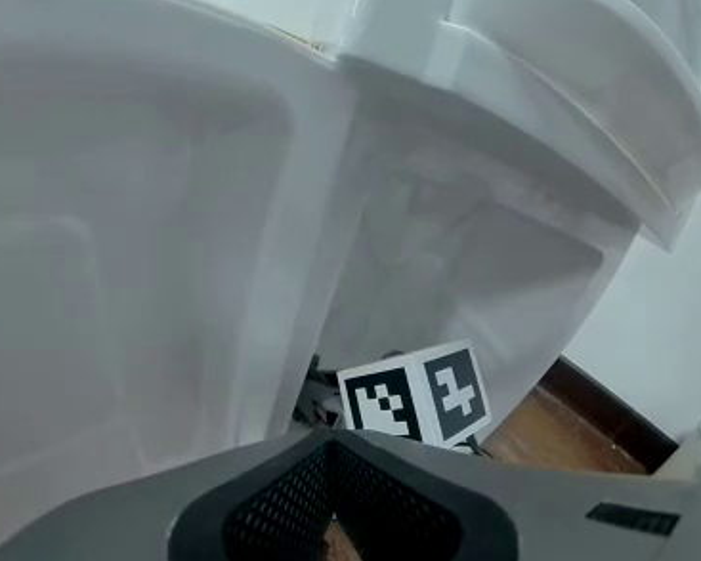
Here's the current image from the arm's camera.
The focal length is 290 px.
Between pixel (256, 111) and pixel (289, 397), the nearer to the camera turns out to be pixel (256, 111).
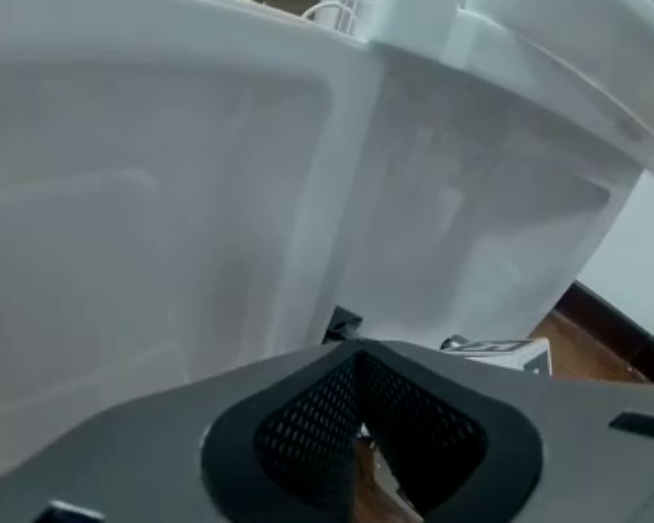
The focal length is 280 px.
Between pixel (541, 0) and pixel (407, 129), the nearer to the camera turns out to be pixel (541, 0).
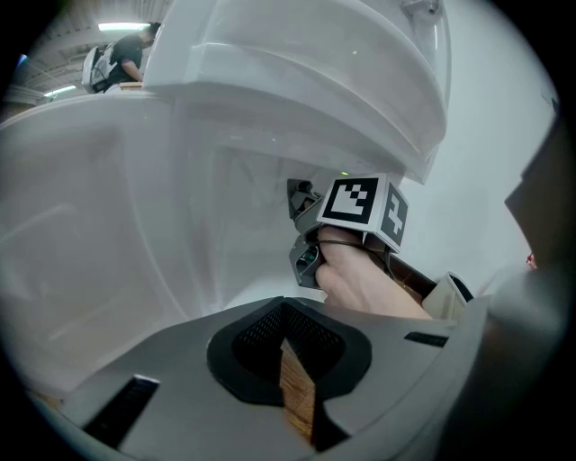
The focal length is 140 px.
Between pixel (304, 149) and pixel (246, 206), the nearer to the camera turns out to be pixel (304, 149).
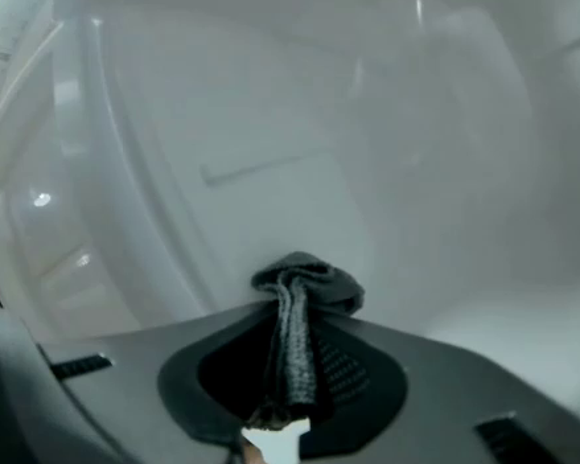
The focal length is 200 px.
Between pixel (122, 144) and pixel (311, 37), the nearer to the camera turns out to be pixel (122, 144).
